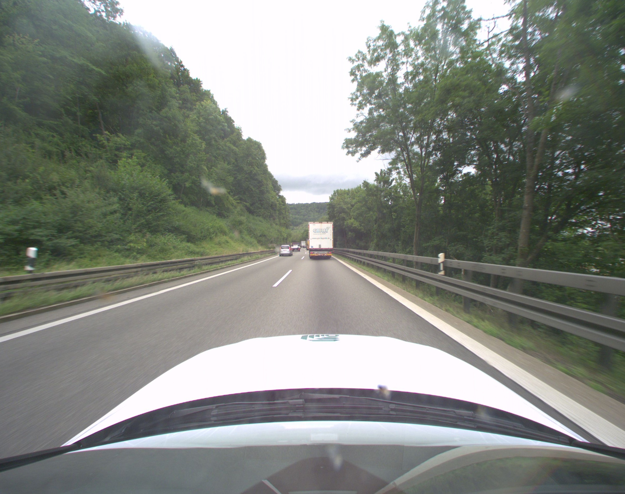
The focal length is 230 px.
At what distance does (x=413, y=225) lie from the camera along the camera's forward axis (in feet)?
72.0

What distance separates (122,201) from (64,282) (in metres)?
10.9

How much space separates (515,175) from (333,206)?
4828 cm

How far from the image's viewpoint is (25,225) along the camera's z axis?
29.6 ft

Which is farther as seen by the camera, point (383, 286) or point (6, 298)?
point (383, 286)

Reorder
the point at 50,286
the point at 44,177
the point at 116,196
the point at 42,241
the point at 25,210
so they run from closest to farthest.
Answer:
the point at 50,286 < the point at 25,210 < the point at 42,241 < the point at 44,177 < the point at 116,196

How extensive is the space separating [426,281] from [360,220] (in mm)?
37914

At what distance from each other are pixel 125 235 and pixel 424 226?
2189 centimetres

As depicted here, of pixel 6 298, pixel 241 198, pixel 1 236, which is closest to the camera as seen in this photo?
pixel 6 298

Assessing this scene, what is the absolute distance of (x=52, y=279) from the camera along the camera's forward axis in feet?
20.5

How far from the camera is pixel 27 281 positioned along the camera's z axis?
5.68 metres

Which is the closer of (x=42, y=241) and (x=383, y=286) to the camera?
(x=383, y=286)

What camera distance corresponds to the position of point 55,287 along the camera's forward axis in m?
6.25

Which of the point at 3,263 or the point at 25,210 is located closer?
the point at 3,263

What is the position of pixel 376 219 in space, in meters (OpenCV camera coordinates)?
(7.39, -3.23, 29.06)

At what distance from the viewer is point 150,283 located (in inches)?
358

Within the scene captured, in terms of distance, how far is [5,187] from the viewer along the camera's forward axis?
10.4 m

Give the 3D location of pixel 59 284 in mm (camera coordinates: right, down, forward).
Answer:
(-7059, 1066, 6415)

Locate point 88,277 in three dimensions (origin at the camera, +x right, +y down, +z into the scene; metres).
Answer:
(-7.44, 1.04, 7.60)

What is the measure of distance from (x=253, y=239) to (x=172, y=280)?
2698 centimetres

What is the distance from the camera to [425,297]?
258 inches

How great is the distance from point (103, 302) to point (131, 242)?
8.82 meters

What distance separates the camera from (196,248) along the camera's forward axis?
18.5 metres
